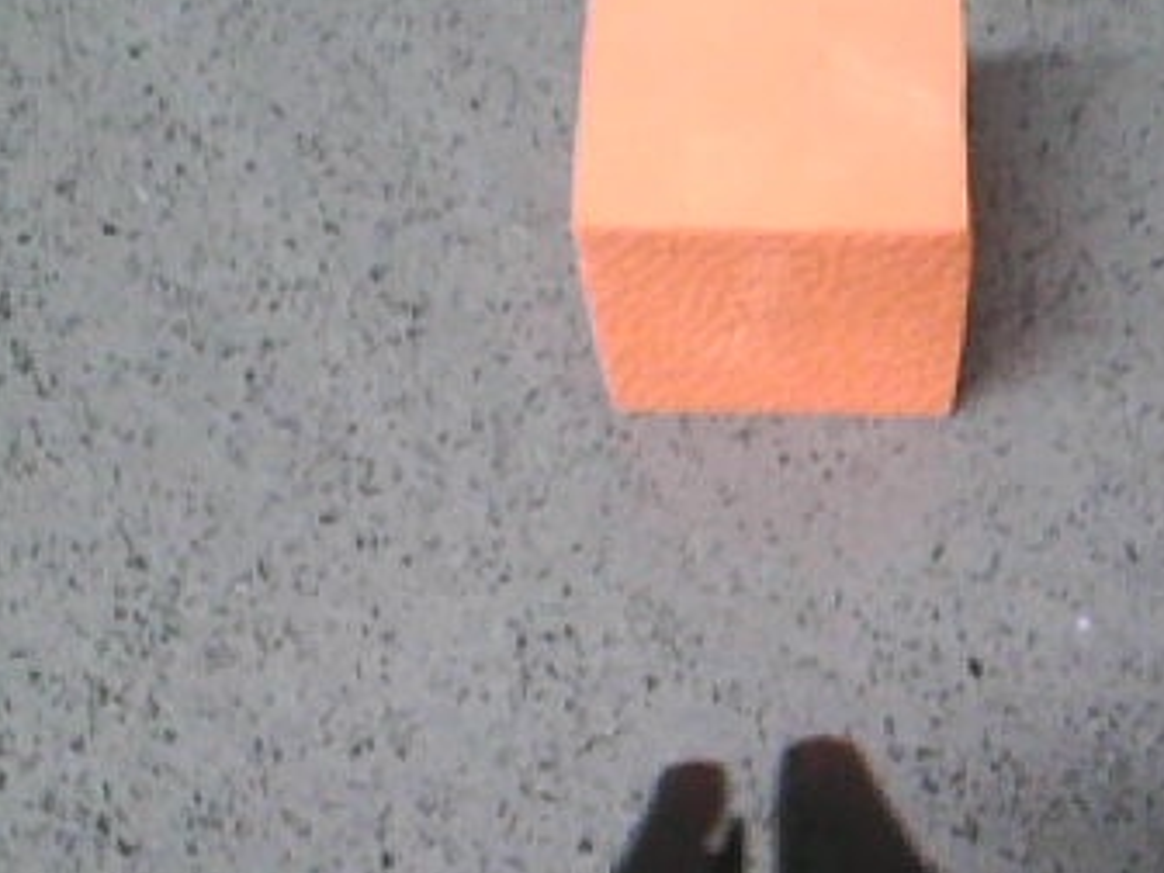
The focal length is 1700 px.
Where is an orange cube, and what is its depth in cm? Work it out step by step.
Location: (774, 154)
Edges: (576, 161), (964, 161)
Apparent size = 964 − 576 = 388 px
Actual size ≈ 5.7 cm
Distance from the camera = focal length × actual size / apparent size = 1700 × 5.7 / 388 = 25.0 cm
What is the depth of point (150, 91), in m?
0.334
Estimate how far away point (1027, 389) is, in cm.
29.6
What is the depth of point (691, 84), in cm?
25.6
